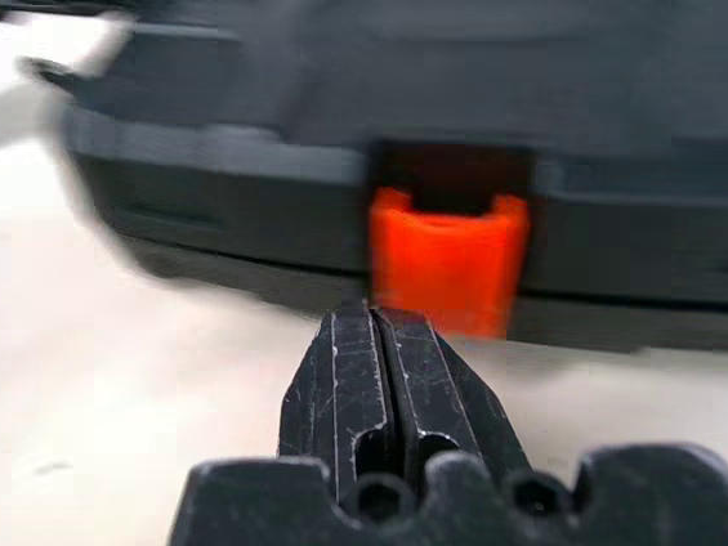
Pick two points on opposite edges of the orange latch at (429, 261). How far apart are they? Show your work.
Real size ~ 3.0 cm
Edges: (373, 258), (519, 267)
Size in the image = sqrt((519 - 373)**2 + (267 - 258)**2) = 146 px
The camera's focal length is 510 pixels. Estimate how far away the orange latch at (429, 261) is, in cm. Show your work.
Distance = focal length * real size / size in the image = 510 * 3.0 / 146 = 10.5 cm
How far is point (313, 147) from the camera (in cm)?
10.8
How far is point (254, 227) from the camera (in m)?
0.121
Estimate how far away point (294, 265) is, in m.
0.128
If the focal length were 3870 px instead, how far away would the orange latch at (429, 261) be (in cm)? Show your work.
Distance = focal length * real size / size in the image = 3870 * 3.0 / 146 = 79.5 cm
